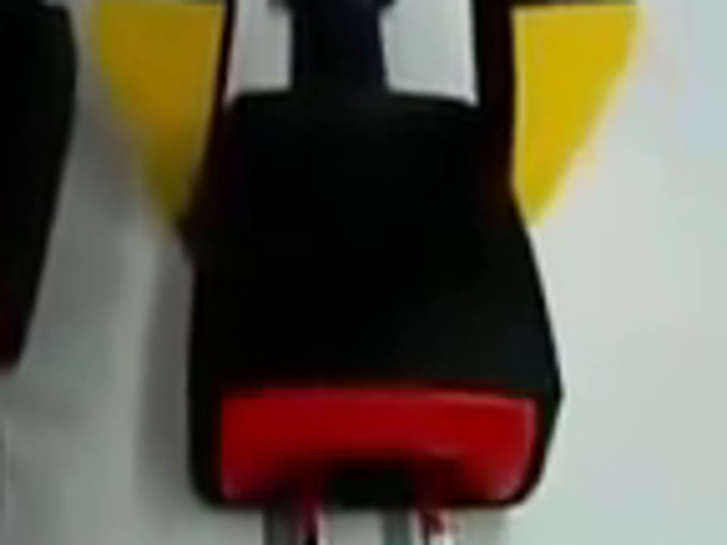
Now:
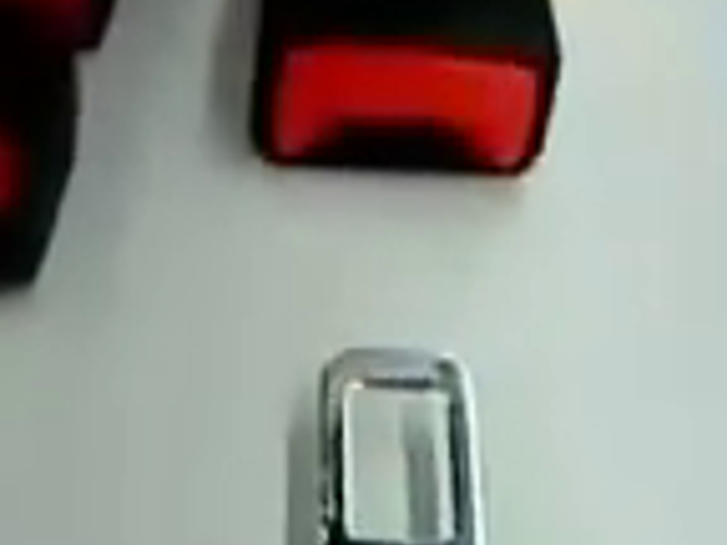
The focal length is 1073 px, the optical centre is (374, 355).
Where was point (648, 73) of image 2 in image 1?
[651, 351]
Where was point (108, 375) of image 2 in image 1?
out of view
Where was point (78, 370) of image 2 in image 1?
out of view
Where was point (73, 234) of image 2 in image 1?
out of view
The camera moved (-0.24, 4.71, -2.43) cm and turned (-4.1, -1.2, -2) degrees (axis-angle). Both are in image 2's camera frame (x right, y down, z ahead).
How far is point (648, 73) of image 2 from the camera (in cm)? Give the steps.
Match in image 1: (651, 351)
Lens distortion: too large to triangulate
Estimated depth ~ 21.6 cm
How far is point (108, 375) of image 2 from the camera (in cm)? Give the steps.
Match in image 1: out of view, so can't triangulate
Estimated depth ~ 16.7 cm
